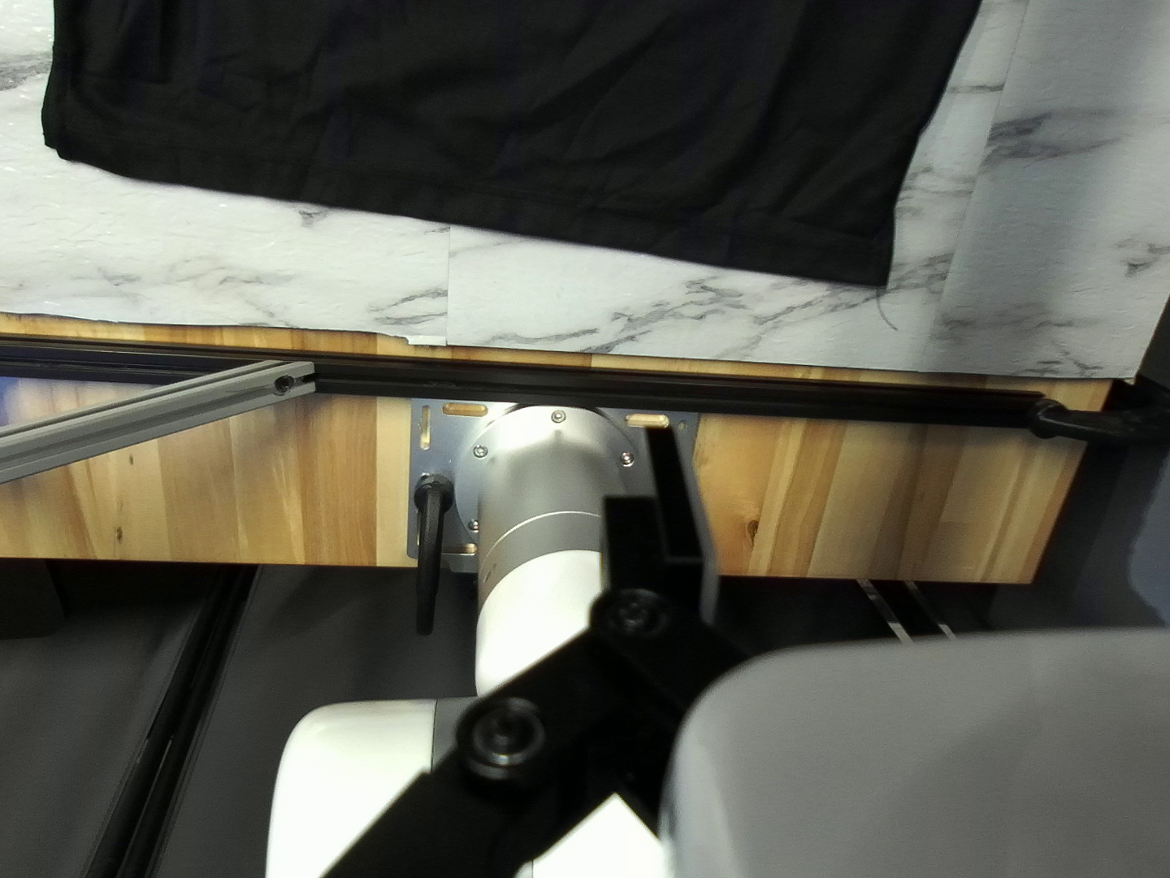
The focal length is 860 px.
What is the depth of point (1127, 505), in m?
0.605
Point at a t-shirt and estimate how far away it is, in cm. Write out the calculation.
Pixel: (685, 129)
Edge pixels: (47, 142), (916, 142)
Apparent size = 916 - 47 = 869 px
Physical size ≈ 47.2 cm
Depth = focal length · physical size / apparent size = 860 · 47.2 / 869 = 46.7 cm
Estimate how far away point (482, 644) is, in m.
0.433
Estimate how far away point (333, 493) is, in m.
0.571
